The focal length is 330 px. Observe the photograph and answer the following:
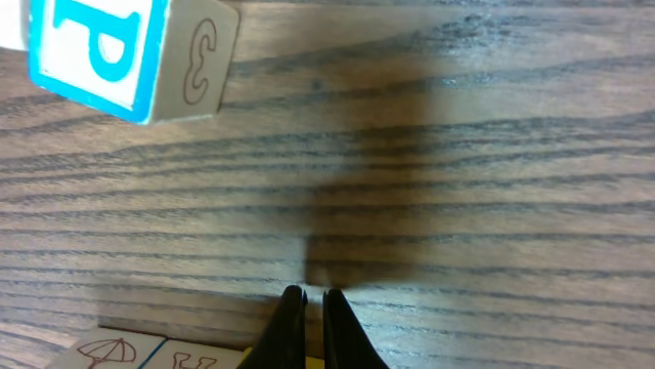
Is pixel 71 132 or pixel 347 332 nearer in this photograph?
pixel 347 332

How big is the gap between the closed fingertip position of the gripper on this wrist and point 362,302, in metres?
0.01

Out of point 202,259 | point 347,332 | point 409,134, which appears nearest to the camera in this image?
point 347,332

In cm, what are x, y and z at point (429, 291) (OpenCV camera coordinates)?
(3.1, 3.2, 9.9)

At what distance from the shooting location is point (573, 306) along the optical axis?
0.303 ft

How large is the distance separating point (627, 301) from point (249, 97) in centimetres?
11.8

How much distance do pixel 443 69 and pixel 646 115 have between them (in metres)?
0.05

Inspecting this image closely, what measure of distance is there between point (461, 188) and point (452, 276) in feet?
0.09

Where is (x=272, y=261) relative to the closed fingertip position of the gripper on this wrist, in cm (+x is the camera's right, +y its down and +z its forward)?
(-1.6, -1.0, 1.1)

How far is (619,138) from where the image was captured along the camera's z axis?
8.0cm

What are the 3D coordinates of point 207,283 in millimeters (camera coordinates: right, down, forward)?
(-40, 34, 113)

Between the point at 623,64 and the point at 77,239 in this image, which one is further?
the point at 77,239

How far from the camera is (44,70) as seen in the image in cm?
6.9

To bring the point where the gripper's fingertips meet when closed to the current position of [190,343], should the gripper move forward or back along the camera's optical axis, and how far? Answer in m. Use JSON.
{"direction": "forward", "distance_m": 0.025}

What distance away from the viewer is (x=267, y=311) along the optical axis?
0.364 feet

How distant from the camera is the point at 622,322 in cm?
9.1

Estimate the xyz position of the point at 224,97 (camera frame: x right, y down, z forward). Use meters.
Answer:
(-0.029, -0.024, 0.095)

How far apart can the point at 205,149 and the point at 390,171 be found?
0.06 metres

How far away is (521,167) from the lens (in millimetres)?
86

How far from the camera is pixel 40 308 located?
130 millimetres

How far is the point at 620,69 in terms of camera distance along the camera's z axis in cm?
7.7

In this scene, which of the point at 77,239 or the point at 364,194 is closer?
the point at 364,194

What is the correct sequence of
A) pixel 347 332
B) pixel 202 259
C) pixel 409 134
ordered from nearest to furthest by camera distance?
pixel 347 332, pixel 409 134, pixel 202 259

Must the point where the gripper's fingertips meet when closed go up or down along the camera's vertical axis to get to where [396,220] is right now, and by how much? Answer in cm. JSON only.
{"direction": "up", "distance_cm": 2.4}

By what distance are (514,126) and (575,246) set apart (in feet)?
0.12

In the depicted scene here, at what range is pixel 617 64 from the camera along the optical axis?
0.252 ft

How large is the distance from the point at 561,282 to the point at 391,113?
0.218ft
